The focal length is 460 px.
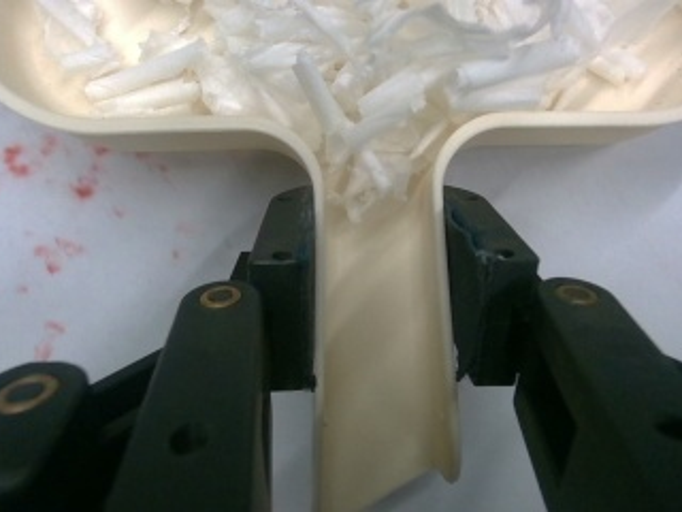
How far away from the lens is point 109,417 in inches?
2.40

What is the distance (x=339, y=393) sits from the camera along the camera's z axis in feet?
0.309

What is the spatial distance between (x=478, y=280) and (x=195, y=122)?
0.059 metres

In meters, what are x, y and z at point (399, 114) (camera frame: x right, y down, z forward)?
(0.012, -0.029, 0.095)

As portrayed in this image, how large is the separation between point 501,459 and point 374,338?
5.2 centimetres

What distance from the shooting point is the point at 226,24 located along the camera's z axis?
10.3 centimetres

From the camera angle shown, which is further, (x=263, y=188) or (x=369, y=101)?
(x=263, y=188)

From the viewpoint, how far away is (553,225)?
4.60 inches

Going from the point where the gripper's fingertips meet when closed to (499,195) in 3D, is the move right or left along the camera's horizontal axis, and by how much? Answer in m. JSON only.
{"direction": "right", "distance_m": 0.034}

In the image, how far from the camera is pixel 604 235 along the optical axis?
116mm

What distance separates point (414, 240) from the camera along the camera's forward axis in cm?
9.6

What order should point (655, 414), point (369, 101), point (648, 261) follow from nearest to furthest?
point (655, 414) → point (369, 101) → point (648, 261)

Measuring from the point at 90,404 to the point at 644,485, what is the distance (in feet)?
0.197

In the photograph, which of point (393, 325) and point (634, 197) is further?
point (634, 197)

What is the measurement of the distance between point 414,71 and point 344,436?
0.250ft

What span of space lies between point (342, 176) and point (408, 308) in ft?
0.101

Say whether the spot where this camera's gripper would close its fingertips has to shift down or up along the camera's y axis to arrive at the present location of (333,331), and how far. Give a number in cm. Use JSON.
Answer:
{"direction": "down", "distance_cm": 2.0}

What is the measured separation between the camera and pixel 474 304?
0.250 feet

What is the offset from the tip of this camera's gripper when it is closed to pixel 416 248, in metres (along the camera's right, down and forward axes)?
(0.009, 0.003, -0.013)

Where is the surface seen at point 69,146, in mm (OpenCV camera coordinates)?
(-71, -29, 122)

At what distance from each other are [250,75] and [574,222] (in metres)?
0.086

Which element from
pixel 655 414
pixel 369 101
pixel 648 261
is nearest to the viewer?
pixel 655 414

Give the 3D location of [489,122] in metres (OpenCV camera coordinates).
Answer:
(0.029, -0.026, 0.089)

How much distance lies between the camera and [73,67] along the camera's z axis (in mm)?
105

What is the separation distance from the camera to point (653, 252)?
0.115 m

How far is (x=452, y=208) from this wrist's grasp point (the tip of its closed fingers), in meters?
0.024

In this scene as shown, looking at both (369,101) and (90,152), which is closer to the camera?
(369,101)
